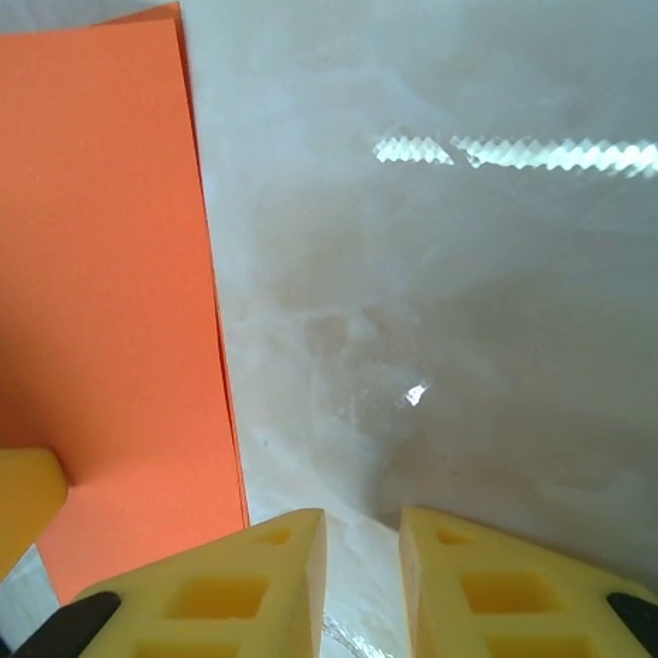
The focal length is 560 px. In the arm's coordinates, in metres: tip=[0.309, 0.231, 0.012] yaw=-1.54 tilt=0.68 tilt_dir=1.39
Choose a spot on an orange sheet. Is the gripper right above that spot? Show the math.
Orange sheet: pixel (58, 211)
Spot straight below the gripper: (380, 522)
Gap right in the picture ≈ -0.067 m
Gap up in the picture ≈ 0.050 m
Picture right, in the arm's axes = (cos(yaw), sin(yaw)) = (cos(-1.54), sin(-1.54)) = (0.031, -1.000)
Picture up, in the arm's axes = (-sin(yaw), cos(yaw)) = (1.000, 0.031)
Move = gap right × picture right + gap up × picture up = -0.067 × (0.031, -1.000) + 0.050 × (1.000, 0.031) = (0.048, 0.069) m
Goal = tip + move = (0.309, 0.231) + (0.048, 0.069) = (0.357, 0.300) m
Distance to move = √(0.048² + 0.069²) = 0.084 m
Lined up (within 0.02 m)? 0.084 ≥ 0.02, so no
